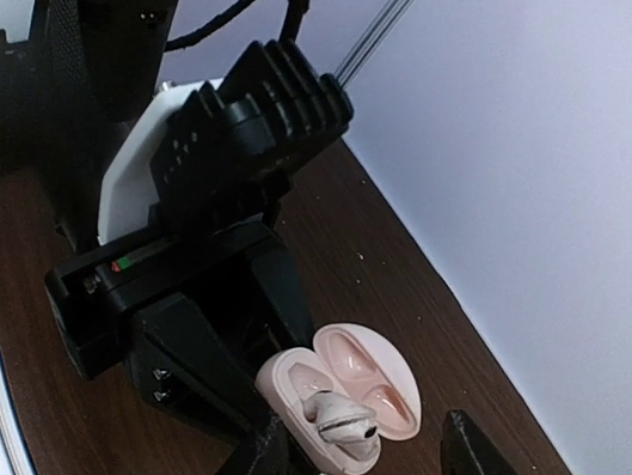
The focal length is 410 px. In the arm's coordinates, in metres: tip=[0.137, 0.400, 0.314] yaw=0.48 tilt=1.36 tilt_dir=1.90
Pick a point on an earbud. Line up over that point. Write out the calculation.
Earbud: pixel (347, 418)
Going straight down, the gripper lands at: (318, 455)
Error right in the image ≈ 0.001 m
Error up in the image ≈ 0.008 m
Image right, in the arm's axes = (cos(yaw), sin(yaw)) = (cos(0.48), sin(0.48)) = (0.887, 0.462)
Image up, in the arm's axes = (-sin(yaw), cos(yaw)) = (-0.462, 0.887)
Move = error right · image right + error up · image up = 0.001 · (0.887, 0.462) + 0.008 · (-0.462, 0.887) = (-0.003, 0.008) m
Target = tip + move = (0.137, 0.400) + (-0.003, 0.008) = (0.134, 0.408) m
Length of the move = √((-0.003)² + 0.008²) = 0.009 m
Already lined up (within 0.02 m)? 0.009 < 0.02, so yes
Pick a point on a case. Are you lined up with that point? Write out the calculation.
Case: pixel (370, 378)
Going straight down, the gripper lands at: (318, 455)
Error right in the image ≈ 0.013 m
Error up in the image ≈ 0.026 m
Image right, in the arm's axes = (cos(yaw), sin(yaw)) = (cos(0.48), sin(0.48)) = (0.887, 0.462)
Image up, in the arm's axes = (-sin(yaw), cos(yaw)) = (-0.462, 0.887)
Move = error right · image right + error up · image up = 0.013 · (0.887, 0.462) + 0.026 · (-0.462, 0.887) = (0.000, 0.029) m
Target = tip + move = (0.137, 0.400) + (0.000, 0.029) = (0.137, 0.429) m
Length of the move = √(0.000² + 0.029²) = 0.029 m
Lined up (within 0.02 m)? 0.029 ≥ 0.02, so no
